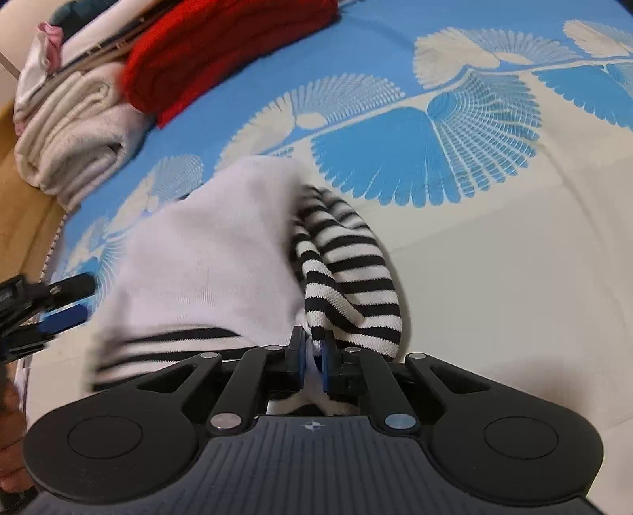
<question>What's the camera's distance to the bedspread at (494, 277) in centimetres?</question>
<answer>16.5cm.</answer>
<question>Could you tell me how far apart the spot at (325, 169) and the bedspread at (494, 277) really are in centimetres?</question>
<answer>19.3cm.</answer>
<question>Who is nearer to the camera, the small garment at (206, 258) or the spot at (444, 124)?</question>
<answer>The small garment at (206, 258).</answer>
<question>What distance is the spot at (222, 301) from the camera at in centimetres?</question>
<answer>16.7cm.</answer>
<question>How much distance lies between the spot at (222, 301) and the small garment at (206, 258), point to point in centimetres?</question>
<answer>3.2cm.</answer>
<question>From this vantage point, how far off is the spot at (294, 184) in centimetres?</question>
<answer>17.9cm.</answer>
